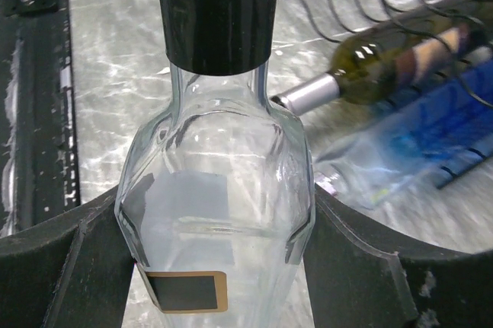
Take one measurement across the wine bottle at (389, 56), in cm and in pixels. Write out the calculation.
Real size ≈ 6.7 cm
Opposite edges: (375, 26), (403, 86)
Size in pixels = √((403 - 375)² + (86 - 26)²) = 66 px
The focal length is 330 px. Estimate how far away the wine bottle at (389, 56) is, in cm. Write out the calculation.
Distance = focal length × real size / size in pixels = 330 × 6.7 / 66 = 33.5 cm
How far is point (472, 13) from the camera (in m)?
0.344
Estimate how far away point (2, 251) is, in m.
0.067
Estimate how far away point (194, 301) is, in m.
0.115
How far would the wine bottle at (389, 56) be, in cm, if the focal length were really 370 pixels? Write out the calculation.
Distance = focal length × real size / size in pixels = 370 × 6.7 / 66 = 37.6 cm
